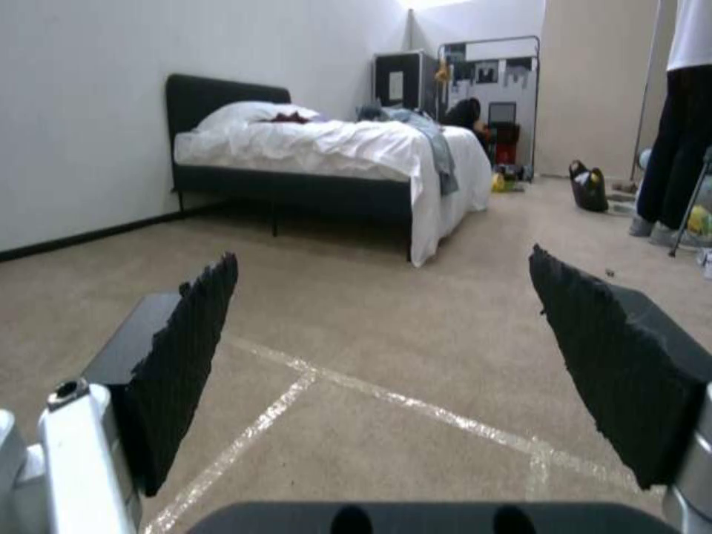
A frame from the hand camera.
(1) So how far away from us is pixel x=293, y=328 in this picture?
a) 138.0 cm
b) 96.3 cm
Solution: a) 138.0 cm
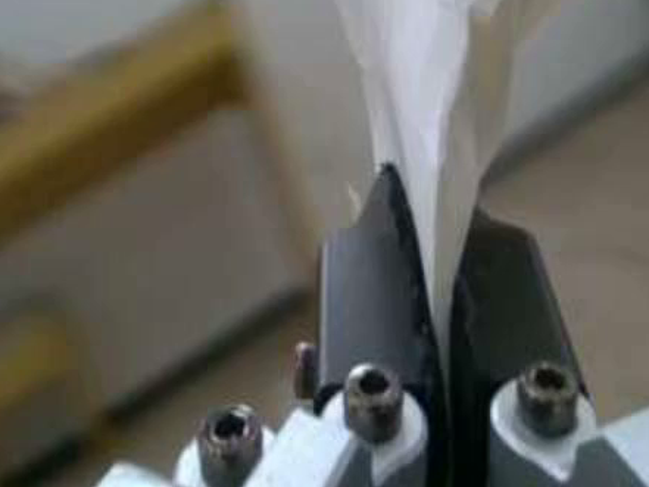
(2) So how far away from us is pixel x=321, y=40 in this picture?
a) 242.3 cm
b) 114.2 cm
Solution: a) 242.3 cm
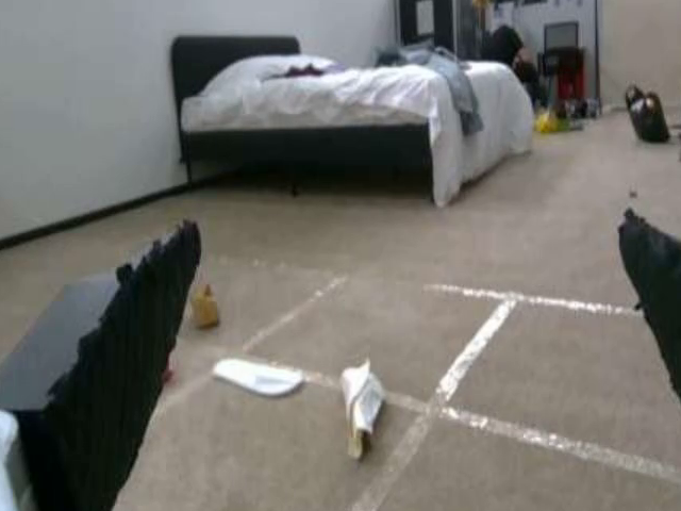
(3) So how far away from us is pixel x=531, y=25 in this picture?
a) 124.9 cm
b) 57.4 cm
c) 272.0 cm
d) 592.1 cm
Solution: d) 592.1 cm
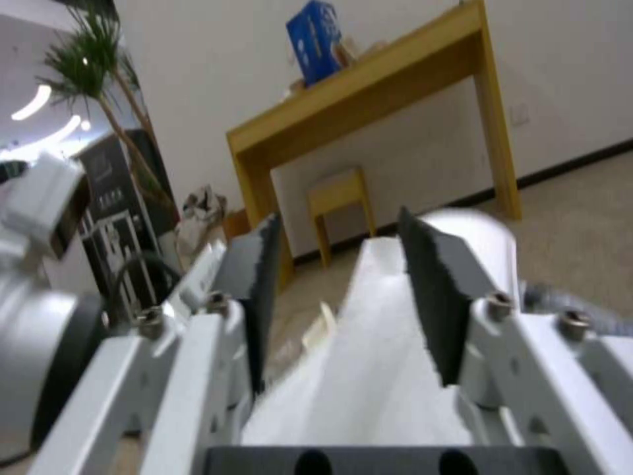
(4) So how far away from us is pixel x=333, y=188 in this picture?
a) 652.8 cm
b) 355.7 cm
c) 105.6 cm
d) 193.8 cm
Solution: d) 193.8 cm
